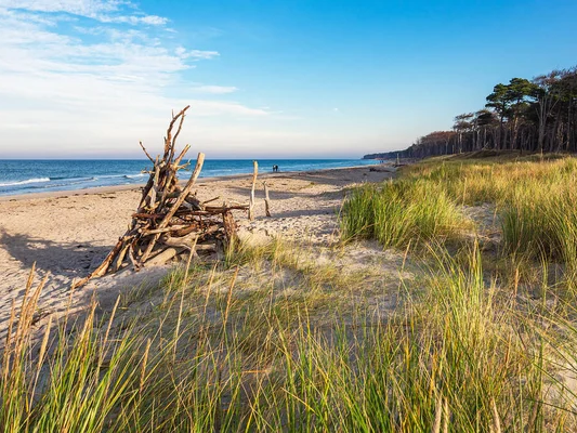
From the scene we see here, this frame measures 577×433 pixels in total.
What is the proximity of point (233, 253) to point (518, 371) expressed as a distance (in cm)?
344

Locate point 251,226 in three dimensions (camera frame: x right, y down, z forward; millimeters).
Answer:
(-708, 199, 6554)

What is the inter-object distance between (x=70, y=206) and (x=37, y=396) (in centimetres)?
1509

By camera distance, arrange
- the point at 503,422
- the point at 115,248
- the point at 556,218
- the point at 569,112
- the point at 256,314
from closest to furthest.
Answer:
the point at 503,422 < the point at 256,314 < the point at 556,218 < the point at 115,248 < the point at 569,112

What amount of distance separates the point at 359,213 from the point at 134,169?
7078 centimetres

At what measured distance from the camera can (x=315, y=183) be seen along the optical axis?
25.8m

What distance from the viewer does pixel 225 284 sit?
3.55 metres

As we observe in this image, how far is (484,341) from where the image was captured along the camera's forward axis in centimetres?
160

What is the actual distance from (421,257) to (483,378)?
2.88m

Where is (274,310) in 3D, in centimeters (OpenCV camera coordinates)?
(-10, 68, 247)

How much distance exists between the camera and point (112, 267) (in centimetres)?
511

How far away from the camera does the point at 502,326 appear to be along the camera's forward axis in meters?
1.79

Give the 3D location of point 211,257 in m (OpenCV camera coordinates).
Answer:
(-1.11, 0.59, 4.95)

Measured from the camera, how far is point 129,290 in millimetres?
3849

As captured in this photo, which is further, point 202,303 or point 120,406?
point 202,303

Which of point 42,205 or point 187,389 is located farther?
point 42,205

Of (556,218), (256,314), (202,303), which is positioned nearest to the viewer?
(256,314)

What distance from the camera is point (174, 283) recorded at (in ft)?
11.8

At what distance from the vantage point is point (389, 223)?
15.5 ft

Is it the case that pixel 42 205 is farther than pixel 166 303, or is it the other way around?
pixel 42 205

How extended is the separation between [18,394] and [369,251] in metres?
3.73

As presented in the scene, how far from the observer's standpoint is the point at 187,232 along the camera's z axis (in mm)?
5089

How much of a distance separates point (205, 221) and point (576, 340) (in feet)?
15.4
